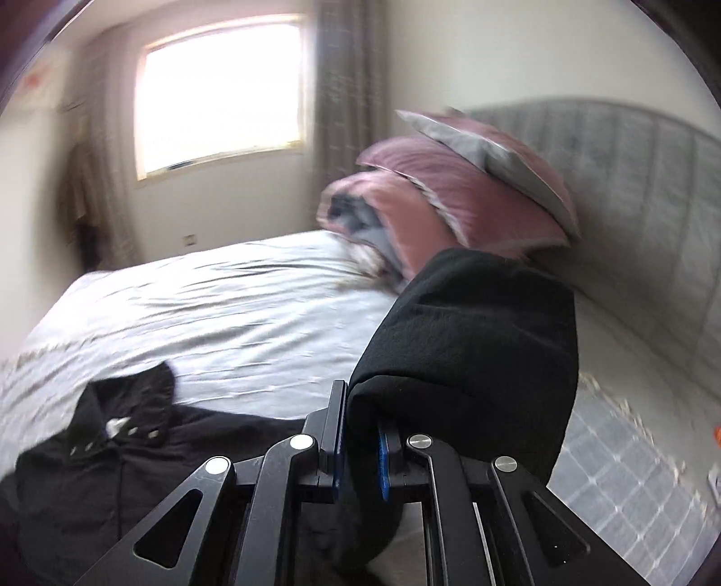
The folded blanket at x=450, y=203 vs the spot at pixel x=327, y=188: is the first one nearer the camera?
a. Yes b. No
a.

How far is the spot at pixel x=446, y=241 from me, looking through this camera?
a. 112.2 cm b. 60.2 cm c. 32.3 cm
b.

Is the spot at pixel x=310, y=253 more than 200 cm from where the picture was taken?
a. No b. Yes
a.

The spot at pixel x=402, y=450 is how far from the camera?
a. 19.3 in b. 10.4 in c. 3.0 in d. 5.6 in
c.

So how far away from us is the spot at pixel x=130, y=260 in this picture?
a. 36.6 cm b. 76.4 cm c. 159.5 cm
c.

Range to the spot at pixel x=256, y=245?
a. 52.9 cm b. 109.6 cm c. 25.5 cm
b.

